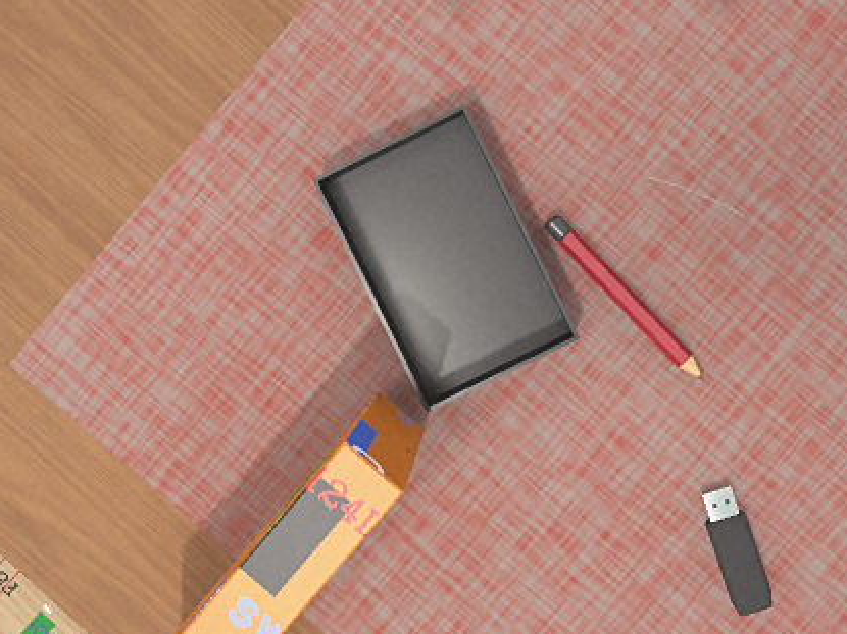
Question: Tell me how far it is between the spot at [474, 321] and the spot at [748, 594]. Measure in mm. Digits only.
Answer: 157

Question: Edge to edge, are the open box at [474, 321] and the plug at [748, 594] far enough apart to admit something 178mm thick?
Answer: No.

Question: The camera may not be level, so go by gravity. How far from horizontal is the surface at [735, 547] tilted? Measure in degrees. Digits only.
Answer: 0

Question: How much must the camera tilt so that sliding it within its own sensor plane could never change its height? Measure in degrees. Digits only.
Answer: 7

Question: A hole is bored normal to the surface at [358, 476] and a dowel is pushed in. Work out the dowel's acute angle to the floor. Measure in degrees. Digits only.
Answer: 90

